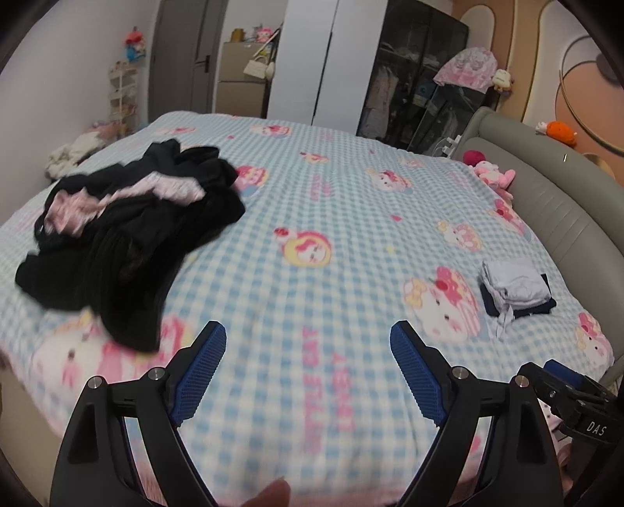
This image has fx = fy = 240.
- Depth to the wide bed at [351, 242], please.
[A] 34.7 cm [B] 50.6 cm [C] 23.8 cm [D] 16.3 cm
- B
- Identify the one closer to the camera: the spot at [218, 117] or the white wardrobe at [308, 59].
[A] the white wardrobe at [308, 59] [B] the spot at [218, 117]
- B
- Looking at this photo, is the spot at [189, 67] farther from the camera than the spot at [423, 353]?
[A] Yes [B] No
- A
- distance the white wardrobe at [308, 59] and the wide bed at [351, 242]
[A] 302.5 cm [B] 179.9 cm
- B
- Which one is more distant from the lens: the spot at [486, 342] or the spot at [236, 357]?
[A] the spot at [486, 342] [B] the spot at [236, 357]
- A
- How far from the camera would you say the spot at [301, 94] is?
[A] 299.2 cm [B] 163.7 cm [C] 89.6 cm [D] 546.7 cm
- B
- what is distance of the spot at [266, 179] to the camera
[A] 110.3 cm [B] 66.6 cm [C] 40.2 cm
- B
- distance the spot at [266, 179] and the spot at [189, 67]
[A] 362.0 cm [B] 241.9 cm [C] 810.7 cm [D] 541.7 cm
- B
